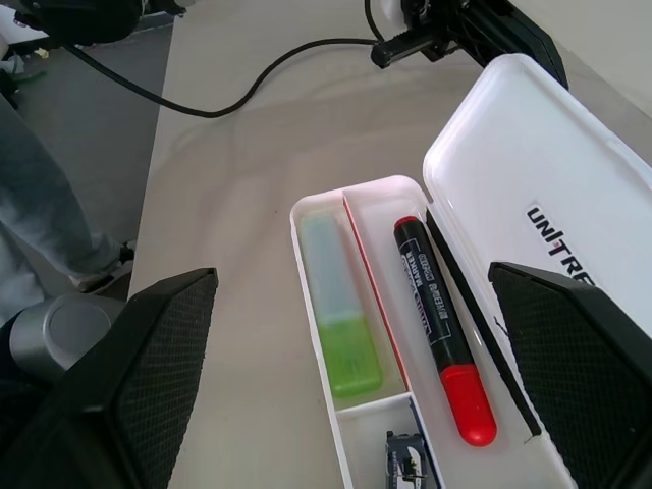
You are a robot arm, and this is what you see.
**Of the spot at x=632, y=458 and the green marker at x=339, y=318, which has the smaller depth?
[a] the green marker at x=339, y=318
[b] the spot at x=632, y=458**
[b]

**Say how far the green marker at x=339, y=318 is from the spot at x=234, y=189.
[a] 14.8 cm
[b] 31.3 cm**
[a]

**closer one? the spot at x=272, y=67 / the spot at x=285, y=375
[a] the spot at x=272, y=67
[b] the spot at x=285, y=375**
[b]

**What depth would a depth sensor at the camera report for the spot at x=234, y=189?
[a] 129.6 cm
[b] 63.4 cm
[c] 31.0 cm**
[c]

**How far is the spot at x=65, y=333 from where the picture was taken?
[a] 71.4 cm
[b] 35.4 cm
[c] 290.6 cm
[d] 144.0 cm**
[b]

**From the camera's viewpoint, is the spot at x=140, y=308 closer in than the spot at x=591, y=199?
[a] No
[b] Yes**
[b]

